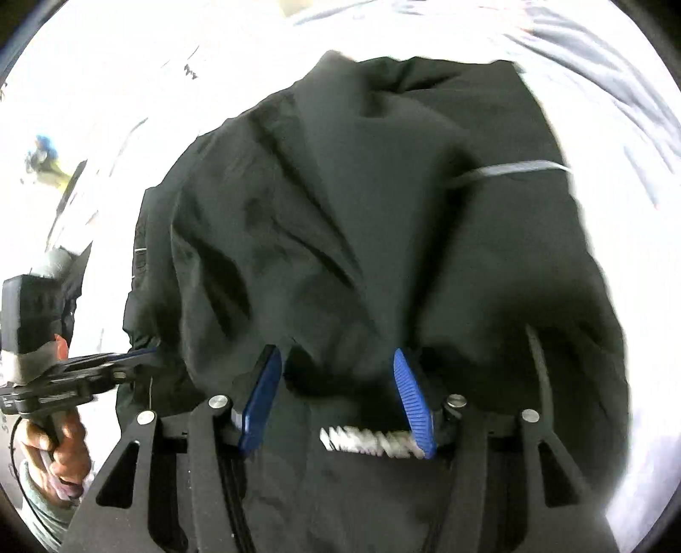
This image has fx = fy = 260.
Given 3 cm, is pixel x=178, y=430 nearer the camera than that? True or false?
False

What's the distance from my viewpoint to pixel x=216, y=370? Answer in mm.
That's 133 mm.

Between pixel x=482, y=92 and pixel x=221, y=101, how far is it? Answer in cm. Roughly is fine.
The distance is about 51 cm.

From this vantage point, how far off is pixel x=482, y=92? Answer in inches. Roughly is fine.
Looks like 6 in.

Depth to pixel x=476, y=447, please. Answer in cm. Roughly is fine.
Roughly 5 cm.

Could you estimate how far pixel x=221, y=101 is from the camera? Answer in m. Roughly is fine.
Around 0.41 m.

